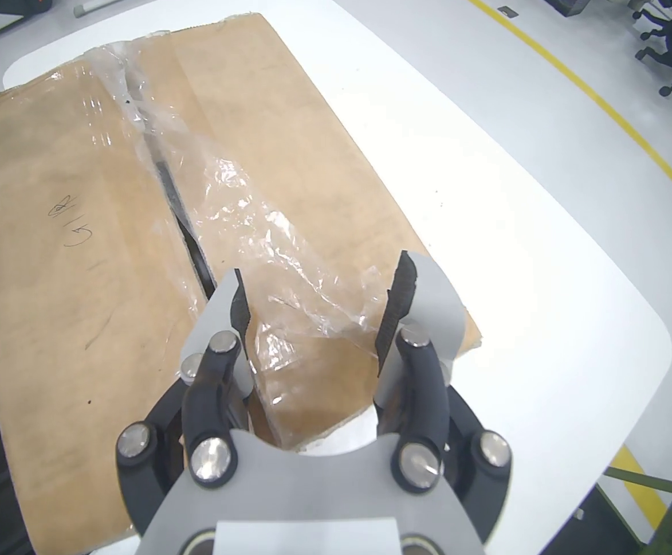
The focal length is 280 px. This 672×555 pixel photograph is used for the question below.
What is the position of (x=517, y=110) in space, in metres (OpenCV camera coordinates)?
(0.942, -0.865, 1.399)

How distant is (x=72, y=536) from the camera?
0.330 feet

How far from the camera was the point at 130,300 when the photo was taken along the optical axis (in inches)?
5.41

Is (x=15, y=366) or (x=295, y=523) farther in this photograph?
(x=15, y=366)

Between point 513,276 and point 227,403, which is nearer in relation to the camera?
point 227,403

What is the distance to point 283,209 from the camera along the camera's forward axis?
0.167m

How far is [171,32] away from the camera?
0.202m

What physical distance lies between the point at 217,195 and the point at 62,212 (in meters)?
0.092

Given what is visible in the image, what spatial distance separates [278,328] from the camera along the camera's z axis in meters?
0.144

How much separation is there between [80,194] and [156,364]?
0.386 feet

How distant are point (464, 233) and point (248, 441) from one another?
1.235 ft

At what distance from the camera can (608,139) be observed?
144.5cm

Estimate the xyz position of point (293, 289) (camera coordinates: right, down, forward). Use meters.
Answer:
(-0.025, 0.008, 0.152)

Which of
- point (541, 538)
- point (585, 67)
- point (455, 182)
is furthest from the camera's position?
point (585, 67)

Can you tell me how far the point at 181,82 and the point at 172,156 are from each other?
0.070m

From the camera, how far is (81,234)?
0.145 metres

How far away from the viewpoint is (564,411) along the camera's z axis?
0.316 meters
